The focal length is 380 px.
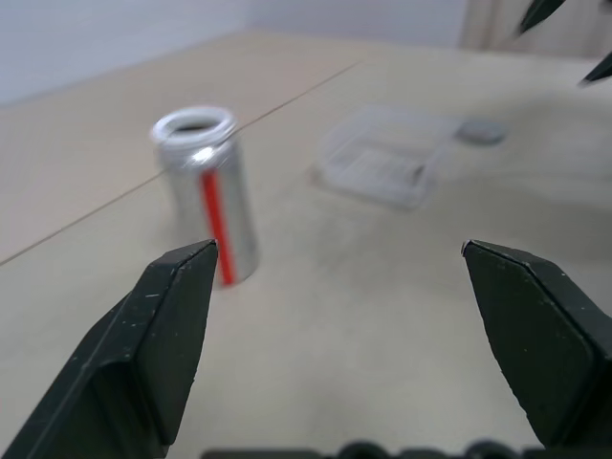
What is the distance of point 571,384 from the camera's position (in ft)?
0.206

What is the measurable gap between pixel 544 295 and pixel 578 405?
0.019 metres

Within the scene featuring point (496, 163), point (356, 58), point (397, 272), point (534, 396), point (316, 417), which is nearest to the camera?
point (534, 396)

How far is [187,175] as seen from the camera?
20.1cm

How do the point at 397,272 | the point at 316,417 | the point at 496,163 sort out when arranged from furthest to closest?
the point at 496,163 → the point at 397,272 → the point at 316,417

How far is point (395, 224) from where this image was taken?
0.277 m

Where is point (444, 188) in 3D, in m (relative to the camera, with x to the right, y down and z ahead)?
(0.113, -0.035, 0.309)

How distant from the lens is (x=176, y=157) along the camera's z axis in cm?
19.6

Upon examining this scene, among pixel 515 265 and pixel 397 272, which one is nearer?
pixel 515 265

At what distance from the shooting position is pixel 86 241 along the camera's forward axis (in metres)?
0.278

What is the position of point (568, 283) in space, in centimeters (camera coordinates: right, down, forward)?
(5.1, 1.0, 7.2)

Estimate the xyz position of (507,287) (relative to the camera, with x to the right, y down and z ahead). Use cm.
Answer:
(4.4, 1.2, 8.2)

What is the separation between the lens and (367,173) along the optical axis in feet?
1.094

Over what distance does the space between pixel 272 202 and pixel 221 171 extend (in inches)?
3.99

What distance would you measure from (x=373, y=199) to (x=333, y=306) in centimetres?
11.5

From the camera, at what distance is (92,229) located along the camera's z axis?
0.288 m

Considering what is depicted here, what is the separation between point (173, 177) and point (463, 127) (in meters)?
0.310

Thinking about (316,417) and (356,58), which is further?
(356,58)

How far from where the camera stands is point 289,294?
23.0cm

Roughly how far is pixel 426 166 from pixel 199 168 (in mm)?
215

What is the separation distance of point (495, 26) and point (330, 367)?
93.2 cm

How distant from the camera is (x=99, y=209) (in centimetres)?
31.0

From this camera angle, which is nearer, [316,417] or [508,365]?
[508,365]
